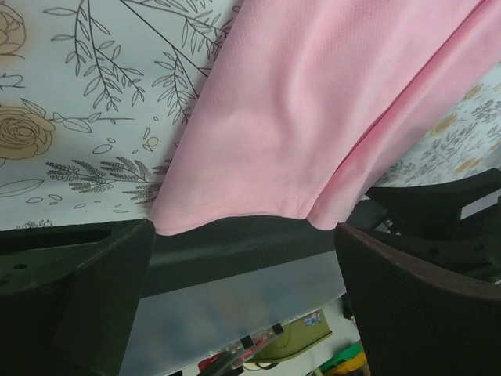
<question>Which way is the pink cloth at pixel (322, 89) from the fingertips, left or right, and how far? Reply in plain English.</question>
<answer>Should be 4.8 cm to the right.</answer>
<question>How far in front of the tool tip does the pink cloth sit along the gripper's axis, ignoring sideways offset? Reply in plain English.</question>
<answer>Close to 8.3 cm.</answer>
